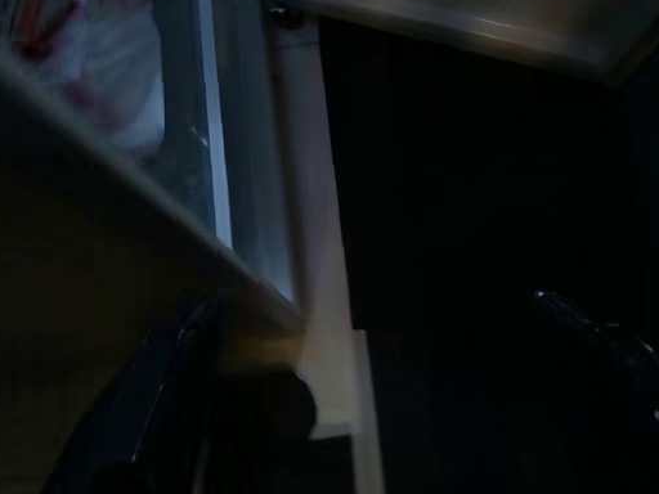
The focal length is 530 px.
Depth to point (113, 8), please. 418 millimetres.
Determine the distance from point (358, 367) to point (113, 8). 477 millimetres.
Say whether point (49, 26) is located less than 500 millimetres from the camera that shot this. Yep.
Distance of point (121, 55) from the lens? 410 millimetres.
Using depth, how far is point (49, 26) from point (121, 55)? 54 millimetres.
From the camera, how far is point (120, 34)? 414 millimetres.
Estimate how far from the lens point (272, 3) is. 795 millimetres.
